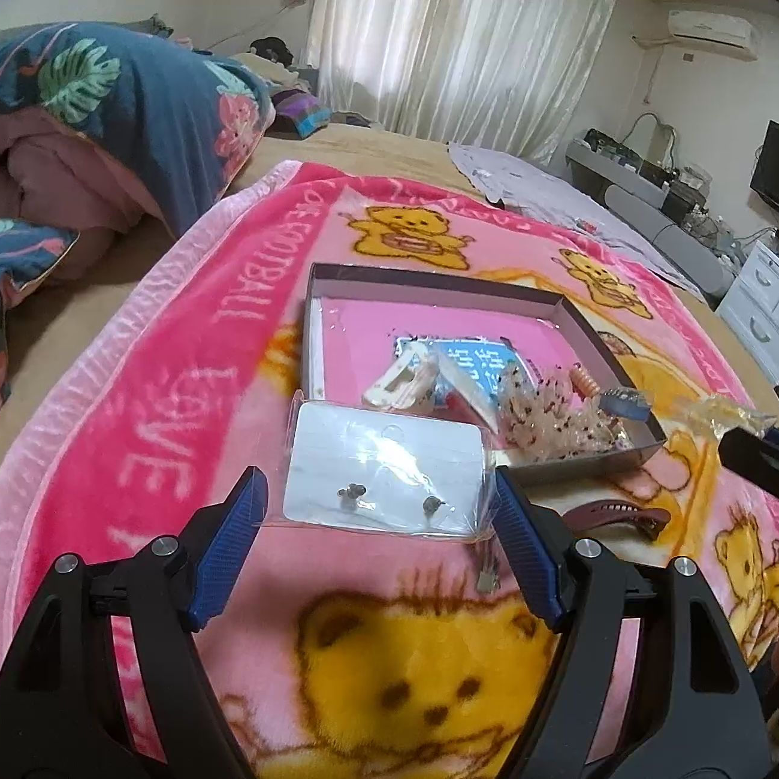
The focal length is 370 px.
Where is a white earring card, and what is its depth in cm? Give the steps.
Pixel: (385, 461)
Edge pixels: (289, 459), (488, 483)
Apparent size = sqrt((488 - 289)**2 + (483 - 459)**2) = 200 px
True size ~ 6.4 cm
Depth = focal length * true size / apparent size = 370 * 6.4 / 200 = 11.8 cm
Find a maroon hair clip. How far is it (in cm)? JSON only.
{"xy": [615, 515], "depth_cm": 21.1}
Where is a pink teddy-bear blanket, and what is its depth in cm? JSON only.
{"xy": [165, 390], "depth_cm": 25.2}
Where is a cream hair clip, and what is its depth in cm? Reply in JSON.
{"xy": [405, 380], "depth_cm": 25.7}
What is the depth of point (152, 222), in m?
0.45
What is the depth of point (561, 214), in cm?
80.7
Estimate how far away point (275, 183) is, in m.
0.53
